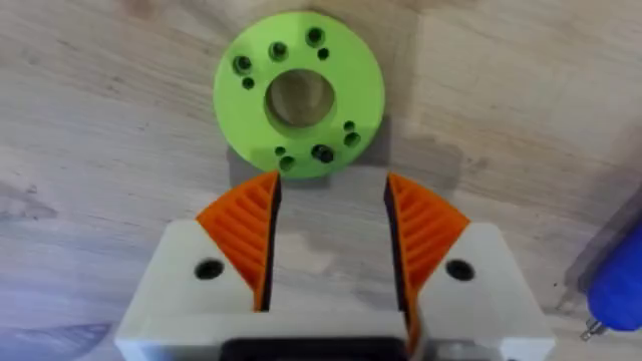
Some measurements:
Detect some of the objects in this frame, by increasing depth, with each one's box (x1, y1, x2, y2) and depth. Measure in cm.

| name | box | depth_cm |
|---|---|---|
| green ring disc | [214, 12, 384, 178] | 18.6 |
| blue screwdriver | [581, 223, 642, 341] | 26.2 |

